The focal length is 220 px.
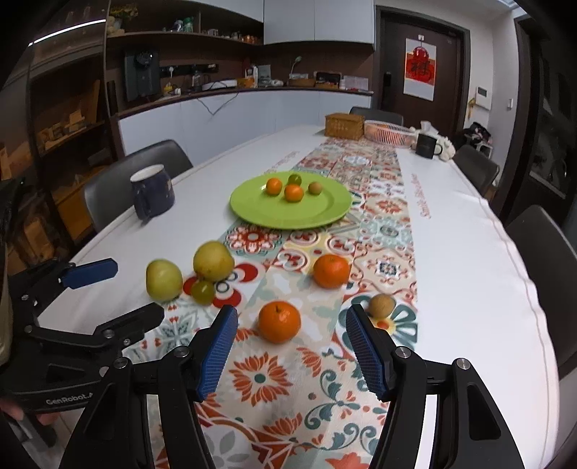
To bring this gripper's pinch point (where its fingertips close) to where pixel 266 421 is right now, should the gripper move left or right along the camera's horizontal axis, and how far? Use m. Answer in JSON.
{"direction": "left", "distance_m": 0.022}

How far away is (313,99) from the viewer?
166.0 cm

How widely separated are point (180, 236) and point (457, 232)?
0.51 m

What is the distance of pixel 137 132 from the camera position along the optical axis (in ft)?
2.42

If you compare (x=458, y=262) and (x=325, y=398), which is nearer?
(x=325, y=398)

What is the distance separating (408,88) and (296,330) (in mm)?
2484

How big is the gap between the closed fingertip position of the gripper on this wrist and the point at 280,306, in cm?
6.9

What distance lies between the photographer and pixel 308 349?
0.644 feet

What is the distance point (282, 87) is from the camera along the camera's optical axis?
1.67 m

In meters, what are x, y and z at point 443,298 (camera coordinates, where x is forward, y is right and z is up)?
(0.234, 0.195, -0.064)

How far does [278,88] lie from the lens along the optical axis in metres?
1.66

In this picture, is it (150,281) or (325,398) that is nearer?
(325,398)

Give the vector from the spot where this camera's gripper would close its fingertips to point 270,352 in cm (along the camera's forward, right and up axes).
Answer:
(6.5, -2.1, -6.1)

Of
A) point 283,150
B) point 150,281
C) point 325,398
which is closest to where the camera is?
point 325,398

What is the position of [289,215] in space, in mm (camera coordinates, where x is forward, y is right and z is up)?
(365, -3, 54)

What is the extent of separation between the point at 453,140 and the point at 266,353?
8.195ft

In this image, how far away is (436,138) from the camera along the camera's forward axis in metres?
0.74

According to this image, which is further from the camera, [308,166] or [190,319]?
[308,166]

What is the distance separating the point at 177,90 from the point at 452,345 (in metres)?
1.72

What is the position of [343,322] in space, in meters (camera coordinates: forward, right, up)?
(0.218, 0.053, -0.077)

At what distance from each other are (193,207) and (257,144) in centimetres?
47.8

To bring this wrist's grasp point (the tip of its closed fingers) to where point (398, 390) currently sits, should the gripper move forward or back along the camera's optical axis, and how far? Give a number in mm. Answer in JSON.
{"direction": "back", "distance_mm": 70}

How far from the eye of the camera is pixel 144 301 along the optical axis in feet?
0.76

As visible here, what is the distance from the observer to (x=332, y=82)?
1623 millimetres

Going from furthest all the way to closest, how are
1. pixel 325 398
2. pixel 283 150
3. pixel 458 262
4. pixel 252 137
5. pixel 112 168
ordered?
pixel 252 137, pixel 283 150, pixel 112 168, pixel 458 262, pixel 325 398

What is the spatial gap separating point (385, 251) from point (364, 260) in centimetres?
4.1

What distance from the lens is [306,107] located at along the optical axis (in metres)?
1.73
